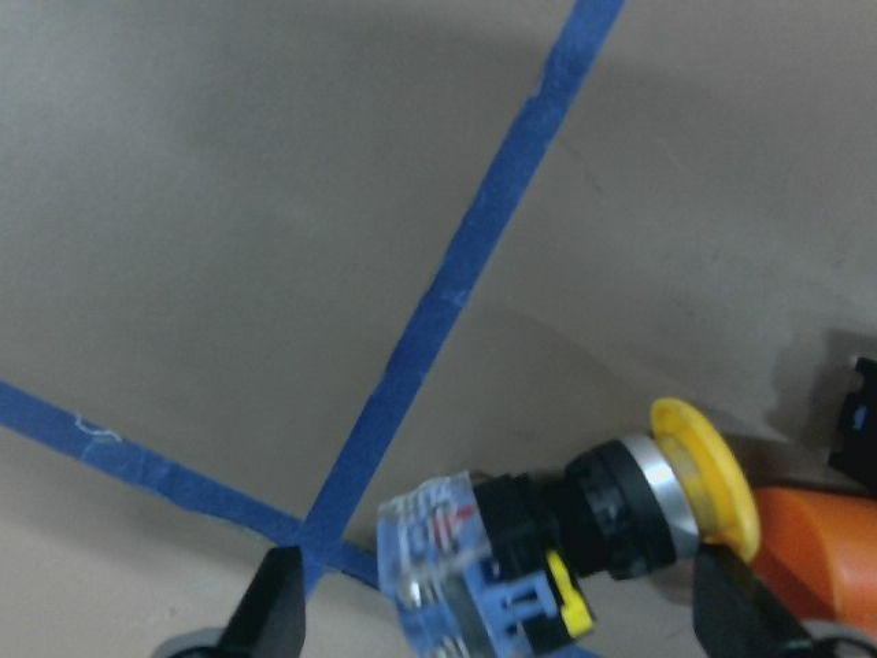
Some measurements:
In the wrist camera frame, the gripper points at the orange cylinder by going up.
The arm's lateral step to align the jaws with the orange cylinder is 6.5 cm to the right.
